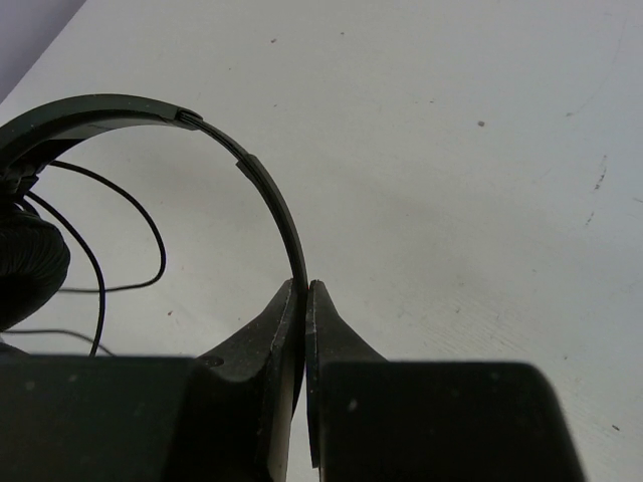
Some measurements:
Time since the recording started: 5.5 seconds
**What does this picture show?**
A dark two-fingered gripper is at the curved band of a pair of black headphones, above a pale, lightly marked surface with a thin black cable on the left.

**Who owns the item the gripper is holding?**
I can't tell from the photo who owns it.

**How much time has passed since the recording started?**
5.5 seconds.

**From the camera, how far is the headband at pixel (263, 185)? Roughly is fine.**
The camera sees the headband at pixel (263, 185) at a depth of 126 millimetres.

**How much distance separates the camera from pixel (540, 310)? Roughly is fine.**
The z-distance from the camera to pixel (540, 310) is 305 millimetres.

